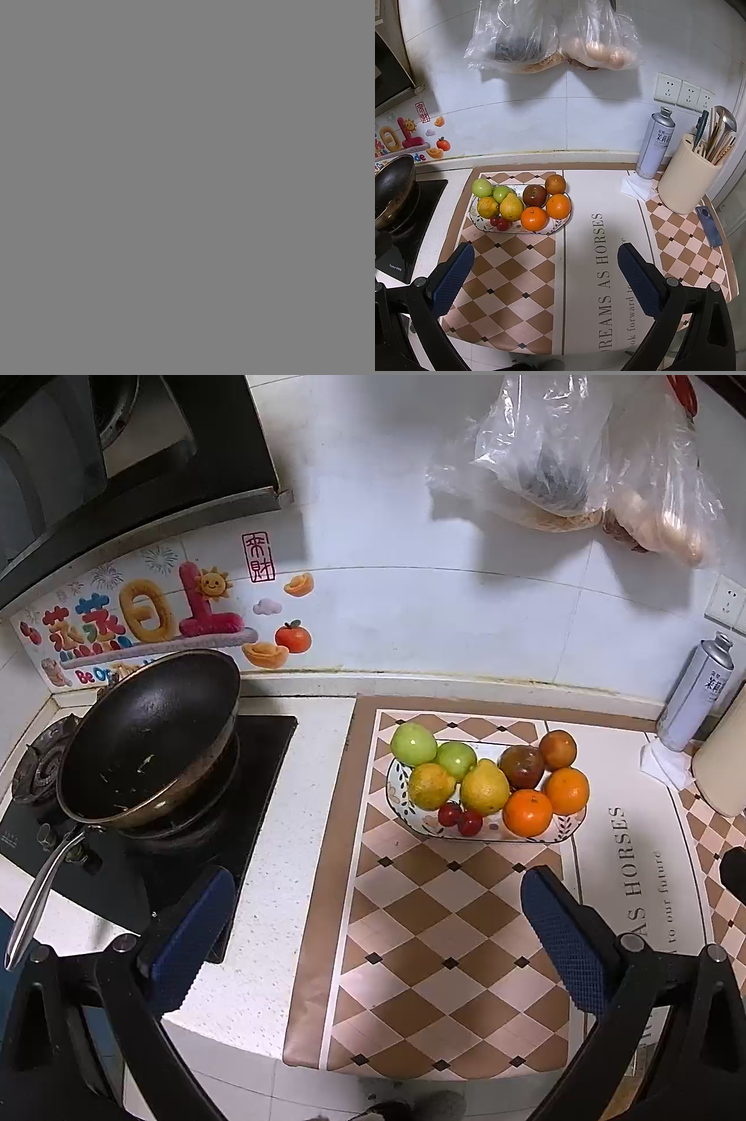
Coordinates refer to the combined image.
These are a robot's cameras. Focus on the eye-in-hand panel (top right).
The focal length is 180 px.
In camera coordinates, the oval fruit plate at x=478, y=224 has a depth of 41.9 cm.
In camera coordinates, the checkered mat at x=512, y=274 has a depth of 35.7 cm.
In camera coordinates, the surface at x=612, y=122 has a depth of 50.8 cm.
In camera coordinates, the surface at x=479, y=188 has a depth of 44.1 cm.
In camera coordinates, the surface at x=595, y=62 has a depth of 29.4 cm.
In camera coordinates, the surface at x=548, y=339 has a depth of 25.7 cm.
